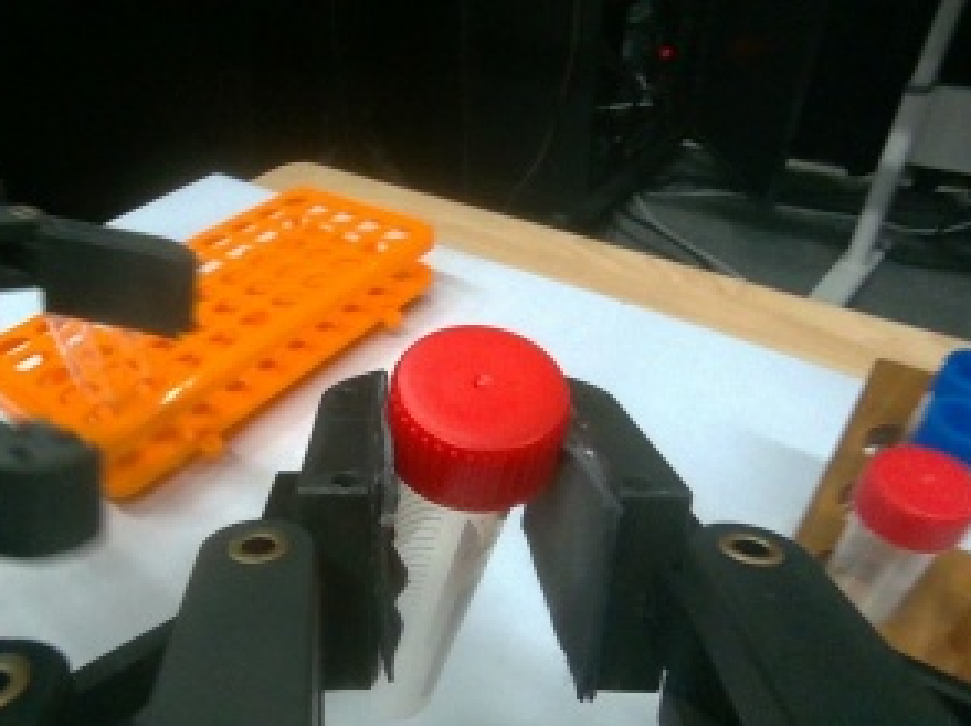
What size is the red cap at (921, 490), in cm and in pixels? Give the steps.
Physical size ~ 2.2 cm
Endpoints: (888, 541), (945, 455)
Size in the image = sqrt((945 - 888)**2 + (541 - 455)**2) = 103 px
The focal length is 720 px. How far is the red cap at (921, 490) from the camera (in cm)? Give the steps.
Depth = focal length * physical size / size in the image = 720 * 2.2 / 103 = 15.4 cm
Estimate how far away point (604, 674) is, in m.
0.081
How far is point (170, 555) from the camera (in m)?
0.316
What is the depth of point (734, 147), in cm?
168.0
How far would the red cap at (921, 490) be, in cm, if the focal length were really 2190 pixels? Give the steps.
Depth = focal length * physical size / size in the image = 2190 * 2.2 / 103 = 46.8 cm
